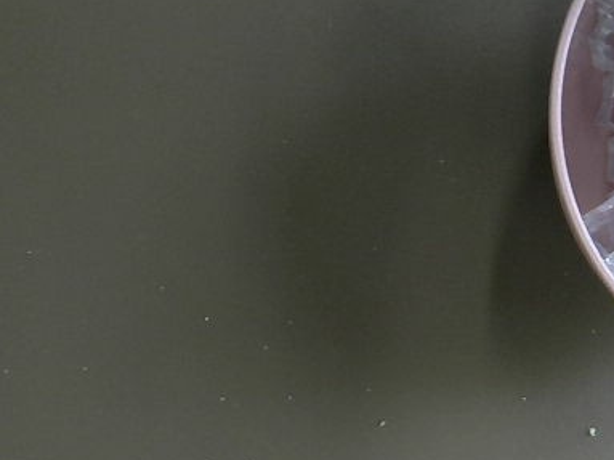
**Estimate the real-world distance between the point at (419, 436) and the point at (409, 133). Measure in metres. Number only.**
0.146

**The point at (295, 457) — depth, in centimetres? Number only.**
35.3

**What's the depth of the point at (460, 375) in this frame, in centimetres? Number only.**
34.5

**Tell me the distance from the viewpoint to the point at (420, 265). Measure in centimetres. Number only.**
35.2

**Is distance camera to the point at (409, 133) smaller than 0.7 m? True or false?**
True.

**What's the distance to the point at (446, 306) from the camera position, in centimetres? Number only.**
34.9

